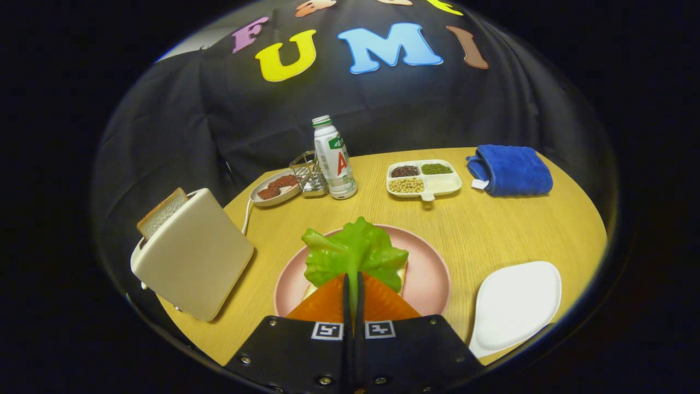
Given the white bottle at x=334, y=159 and the leafy greens at x=353, y=251, return the one closer to the camera.
1. the leafy greens
2. the white bottle
1.

What's the distance to the wooden table at x=493, y=230 from the camera position?
1. 13.4 cm
2. 22.1 cm
3. 36.5 cm
2.

What distance separates the spot at pixel x=238, y=197 from the camera?
1. 206.5 cm
2. 387.5 cm
3. 110.0 cm
4. 58.6 cm
4.

